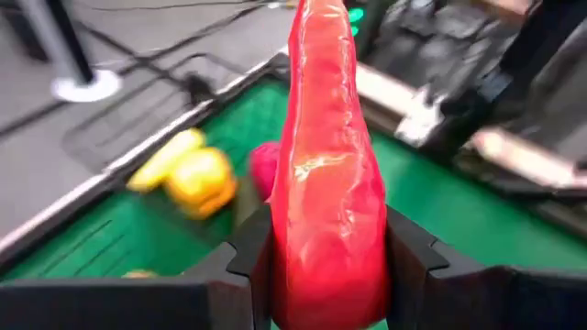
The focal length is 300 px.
### Guess how far the yellow pepper at (198, 179) is from the lens.
1: 36 cm 2: 19 cm 3: 10 cm 4: 67 cm
1: 36 cm

### Estimate the distance between the camera and point (378, 127).
1: 24 cm 2: 55 cm 3: 37 cm 4: 84 cm
2: 55 cm

### Which of these is closer to the viewer: point (97, 60) or point (19, 252)?
1: point (97, 60) 2: point (19, 252)
2: point (19, 252)

### Find the distance between point (520, 173) and the camera.
1: 31 cm 2: 51 cm 3: 18 cm
2: 51 cm

### Where along the depth axis is point (337, 100), counting from the camera?
1: 10 cm 2: 16 cm
1: 10 cm

